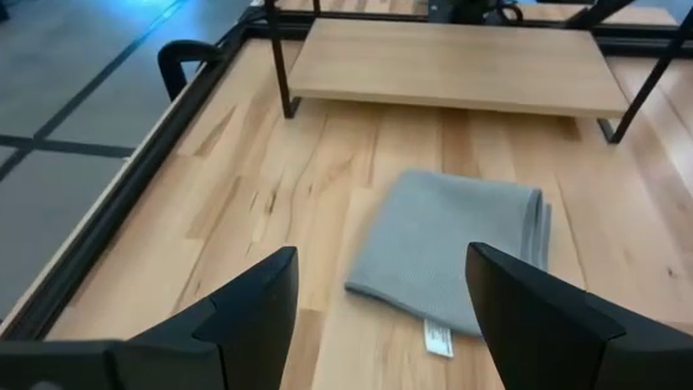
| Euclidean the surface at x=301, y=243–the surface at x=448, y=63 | 310 mm |
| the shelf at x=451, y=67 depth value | 514 mm |
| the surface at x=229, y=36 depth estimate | 647 mm |
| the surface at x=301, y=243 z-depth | 388 mm |
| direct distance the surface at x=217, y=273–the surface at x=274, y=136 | 198 mm |
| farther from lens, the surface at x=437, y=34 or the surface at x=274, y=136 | the surface at x=437, y=34 |
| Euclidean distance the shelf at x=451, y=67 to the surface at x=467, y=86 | 45 mm |
